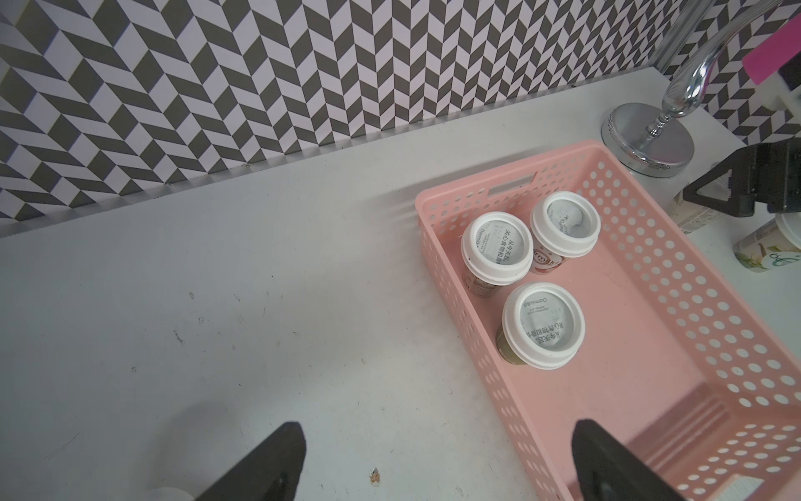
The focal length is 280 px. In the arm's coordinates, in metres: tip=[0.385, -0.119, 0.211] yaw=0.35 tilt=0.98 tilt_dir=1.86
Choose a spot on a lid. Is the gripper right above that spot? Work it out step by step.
Lid: at (496, 239)
Going straight down, the gripper lands at: (403, 431)
Offset right in the picture ≈ 0.088 m
Offset up in the picture ≈ 0.159 m
Picture right, in the arm's axes = (cos(yaw), sin(yaw)) = (cos(0.35), sin(0.35)) = (0.939, 0.343)
Picture up, in the arm's axes = (-sin(yaw), cos(yaw)) = (-0.343, 0.939)
Move = offset right × picture right + offset up × picture up = 0.088 × (0.939, 0.343) + 0.159 × (-0.343, 0.939) = (0.028, 0.179) m
Goal = tip + move = (0.385, -0.119) + (0.028, 0.179) = (0.413, 0.060) m
Length of the move = √(0.028² + 0.179²) = 0.181 m
Lined up (within 0.02 m)? 0.181 ≥ 0.02, so no
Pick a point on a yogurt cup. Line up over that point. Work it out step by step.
Yogurt cup: at (565, 220)
Going straight down, the gripper lands at: (403, 431)
Offset right in the picture ≈ 0.171 m
Offset up in the picture ≈ 0.191 m
Picture right, in the arm's axes = (cos(yaw), sin(yaw)) = (cos(0.35), sin(0.35)) = (0.939, 0.343)
Picture up, in the arm's axes = (-sin(yaw), cos(yaw)) = (-0.343, 0.939)
Move = offset right × picture right + offset up × picture up = 0.171 × (0.939, 0.343) + 0.191 × (-0.343, 0.939) = (0.095, 0.238) m
Goal = tip + move = (0.385, -0.119) + (0.095, 0.238) = (0.480, 0.119) m
Length of the move = √(0.095² + 0.238²) = 0.256 m
Lined up to begin with (within 0.02 m)? 0.256 ≥ 0.02, so no
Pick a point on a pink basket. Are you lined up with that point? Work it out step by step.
Pink basket: at (682, 373)
Going straight down, the gripper lands at: (403, 431)
Offset right in the picture ≈ 0.313 m
Offset up in the picture ≈ 0.054 m
Picture right, in the arm's axes = (cos(yaw), sin(yaw)) = (cos(0.35), sin(0.35)) = (0.939, 0.343)
Picture up, in the arm's axes = (-sin(yaw), cos(yaw)) = (-0.343, 0.939)
Move = offset right × picture right + offset up × picture up = 0.313 × (0.939, 0.343) + 0.054 × (-0.343, 0.939) = (0.275, 0.158) m
Goal = tip + move = (0.385, -0.119) + (0.275, 0.158) = (0.660, 0.039) m
Length of the move = √(0.275² + 0.158²) = 0.317 m
Lined up (within 0.02 m)? 0.317 ≥ 0.02, so no
